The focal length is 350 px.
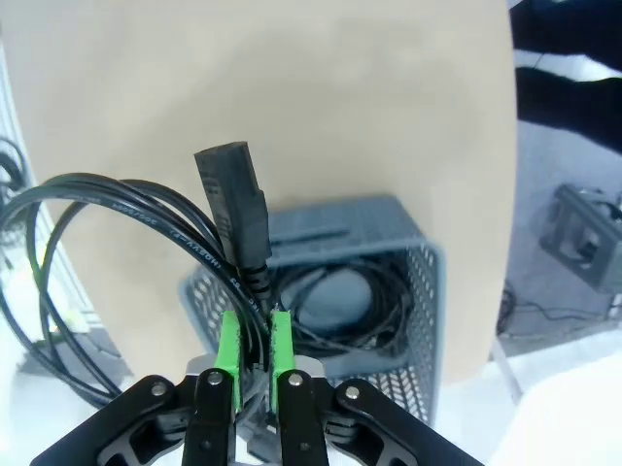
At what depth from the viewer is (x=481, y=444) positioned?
1273 millimetres

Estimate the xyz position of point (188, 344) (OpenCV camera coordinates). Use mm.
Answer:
(-183, 152, 491)

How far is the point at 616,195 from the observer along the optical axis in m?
1.202

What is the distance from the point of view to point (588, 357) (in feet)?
4.725

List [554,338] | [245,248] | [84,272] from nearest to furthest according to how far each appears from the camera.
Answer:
[245,248]
[84,272]
[554,338]

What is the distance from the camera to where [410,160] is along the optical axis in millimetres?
354

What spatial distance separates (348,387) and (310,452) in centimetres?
2.8

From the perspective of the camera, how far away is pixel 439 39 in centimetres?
29.0

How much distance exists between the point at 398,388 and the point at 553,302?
59.68 inches

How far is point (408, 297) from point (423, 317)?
43 millimetres

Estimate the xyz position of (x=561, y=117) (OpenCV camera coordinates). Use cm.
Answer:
(60.6, -30.2, 66.9)

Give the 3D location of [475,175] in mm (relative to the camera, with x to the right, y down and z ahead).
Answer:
(182, -74, 358)

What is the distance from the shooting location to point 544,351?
5.170ft

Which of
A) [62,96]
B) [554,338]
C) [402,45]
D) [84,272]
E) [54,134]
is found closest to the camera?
[402,45]

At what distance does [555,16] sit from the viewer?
0.551m

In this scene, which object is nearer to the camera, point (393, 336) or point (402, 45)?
point (402, 45)

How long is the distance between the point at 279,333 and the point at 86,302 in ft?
2.365

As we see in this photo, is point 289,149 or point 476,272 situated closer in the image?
point 289,149

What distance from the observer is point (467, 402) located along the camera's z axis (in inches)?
57.95

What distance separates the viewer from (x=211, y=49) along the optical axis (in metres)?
0.302

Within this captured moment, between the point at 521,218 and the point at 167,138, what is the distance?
1.400 meters

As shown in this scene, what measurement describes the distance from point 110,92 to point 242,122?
158 millimetres

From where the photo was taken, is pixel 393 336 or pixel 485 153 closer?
pixel 485 153
